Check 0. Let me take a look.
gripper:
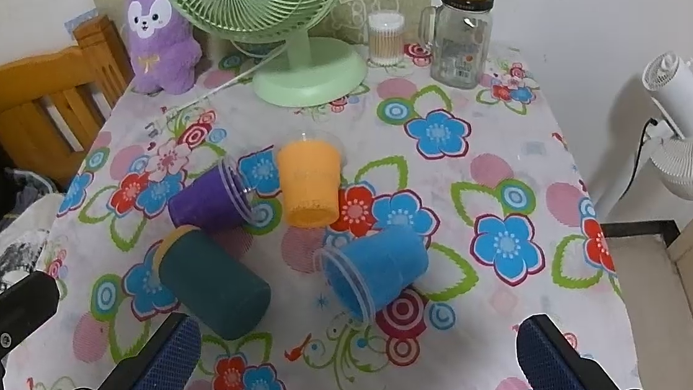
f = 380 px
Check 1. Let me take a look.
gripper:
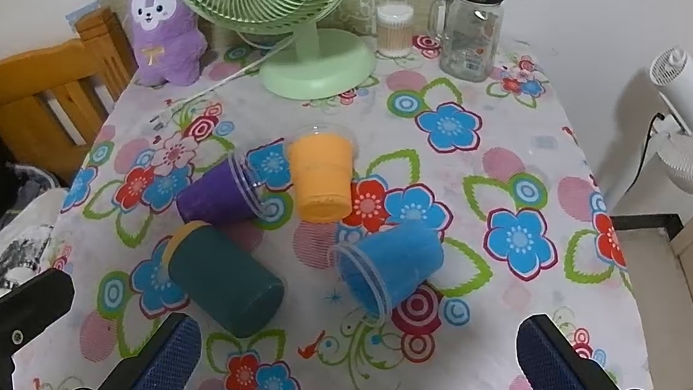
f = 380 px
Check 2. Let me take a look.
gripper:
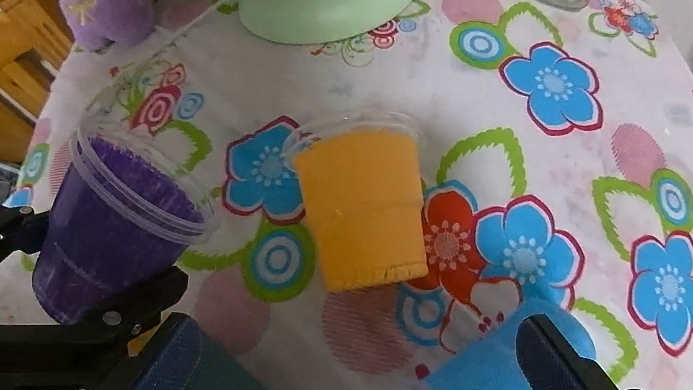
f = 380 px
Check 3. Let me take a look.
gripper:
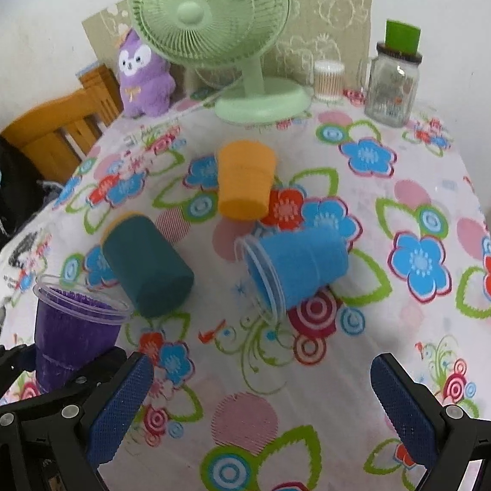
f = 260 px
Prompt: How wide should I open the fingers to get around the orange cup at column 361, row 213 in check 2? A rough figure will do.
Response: My estimate is 2 in.

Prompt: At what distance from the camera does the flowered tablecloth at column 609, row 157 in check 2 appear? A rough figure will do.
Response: 9 in or so.

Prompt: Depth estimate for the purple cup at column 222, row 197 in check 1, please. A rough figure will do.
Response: Roughly 14 in.

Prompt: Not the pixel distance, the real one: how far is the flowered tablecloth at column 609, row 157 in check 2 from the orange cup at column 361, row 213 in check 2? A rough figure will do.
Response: Approximately 8 in.

